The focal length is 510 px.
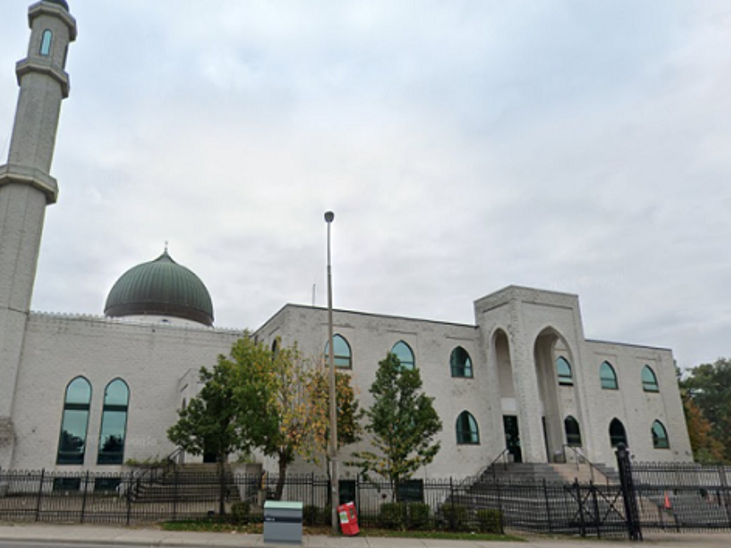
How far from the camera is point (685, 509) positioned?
881 inches

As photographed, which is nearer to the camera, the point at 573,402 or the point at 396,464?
the point at 396,464

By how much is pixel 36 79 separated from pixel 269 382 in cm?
2739

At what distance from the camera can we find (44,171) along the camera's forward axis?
99.4 ft

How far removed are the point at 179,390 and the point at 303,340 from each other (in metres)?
11.3

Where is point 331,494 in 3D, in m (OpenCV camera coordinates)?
(-1.21, 7.77, 17.68)

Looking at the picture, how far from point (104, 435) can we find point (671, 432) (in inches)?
1333

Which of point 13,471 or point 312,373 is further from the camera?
point 13,471

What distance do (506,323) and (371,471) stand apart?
419 inches

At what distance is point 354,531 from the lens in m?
16.1

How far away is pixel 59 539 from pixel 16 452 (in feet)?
53.3

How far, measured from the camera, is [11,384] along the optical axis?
26128mm

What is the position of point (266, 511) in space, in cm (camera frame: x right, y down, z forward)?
(-292, 699, 1463)

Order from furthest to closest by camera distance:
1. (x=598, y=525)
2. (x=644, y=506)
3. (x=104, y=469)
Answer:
(x=104, y=469) > (x=644, y=506) > (x=598, y=525)

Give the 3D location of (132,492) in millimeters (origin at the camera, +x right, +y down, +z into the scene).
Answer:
(-10695, 10082, 22588)

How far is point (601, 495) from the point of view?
19384mm

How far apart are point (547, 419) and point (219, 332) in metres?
20.7

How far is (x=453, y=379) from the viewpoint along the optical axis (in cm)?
2743

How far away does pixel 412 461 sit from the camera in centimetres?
2001

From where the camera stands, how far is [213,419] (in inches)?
759

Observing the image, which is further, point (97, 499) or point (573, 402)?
point (573, 402)

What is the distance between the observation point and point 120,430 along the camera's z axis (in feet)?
95.2

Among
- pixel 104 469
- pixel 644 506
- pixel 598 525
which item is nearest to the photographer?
pixel 598 525
